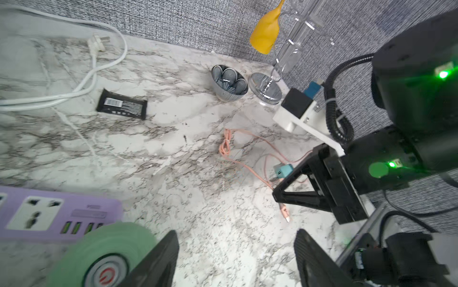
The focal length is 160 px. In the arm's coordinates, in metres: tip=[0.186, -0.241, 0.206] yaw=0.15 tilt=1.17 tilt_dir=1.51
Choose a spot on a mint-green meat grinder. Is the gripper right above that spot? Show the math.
Mint-green meat grinder: at (103, 255)
Where the gripper would land: (175, 261)
Gap right in the image ≈ -0.073 m
Gap up in the image ≈ -0.004 m
Image right, in the arm's axes = (cos(yaw), sin(yaw)) = (cos(0.15), sin(0.15)) = (0.989, 0.149)
Image up, in the arm's axes = (-sin(yaw), cos(yaw)) = (-0.149, 0.989)
Move = gap right * image right + gap up * image up = -0.073 * (0.989, 0.149) + (-0.004) * (-0.149, 0.989) = (-0.072, -0.015) m
Target = tip + move = (0.186, -0.241) + (-0.072, -0.015) = (0.114, -0.256) m
Distance to move = sqrt((-0.072)^2 + (-0.015)^2) = 0.074 m
Lined up (within 0.02 m)? 0.074 >= 0.02, so no
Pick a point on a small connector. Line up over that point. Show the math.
Small connector: at (285, 213)
Where the gripper would land: (175, 261)
Gap right in the image ≈ 0.222 m
Gap up in the image ≈ 0.089 m
Image right, in the arm's axes = (cos(yaw), sin(yaw)) = (cos(0.15), sin(0.15)) = (0.989, 0.149)
Image up, in the arm's axes = (-sin(yaw), cos(yaw)) = (-0.149, 0.989)
Move = gap right * image right + gap up * image up = 0.222 * (0.989, 0.149) + 0.089 * (-0.149, 0.989) = (0.206, 0.121) m
Target = tip + move = (0.186, -0.241) + (0.206, 0.121) = (0.392, -0.120) m
Distance to move = sqrt(0.206^2 + 0.121^2) = 0.239 m
Lined up before moving (within 0.02 m)? 0.239 >= 0.02, so no
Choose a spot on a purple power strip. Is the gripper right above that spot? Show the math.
Purple power strip: at (49, 213)
Where the gripper would land: (175, 261)
Gap right in the image ≈ -0.152 m
Gap up in the image ≈ 0.038 m
Image right, in the arm's axes = (cos(yaw), sin(yaw)) = (cos(0.15), sin(0.15)) = (0.989, 0.149)
Image up, in the arm's axes = (-sin(yaw), cos(yaw)) = (-0.149, 0.989)
Move = gap right * image right + gap up * image up = -0.152 * (0.989, 0.149) + 0.038 * (-0.149, 0.989) = (-0.156, 0.015) m
Target = tip + move = (0.186, -0.241) + (-0.156, 0.015) = (0.030, -0.226) m
Distance to move = sqrt((-0.156)^2 + 0.015^2) = 0.157 m
Lined up (within 0.02 m)? 0.157 >= 0.02, so no
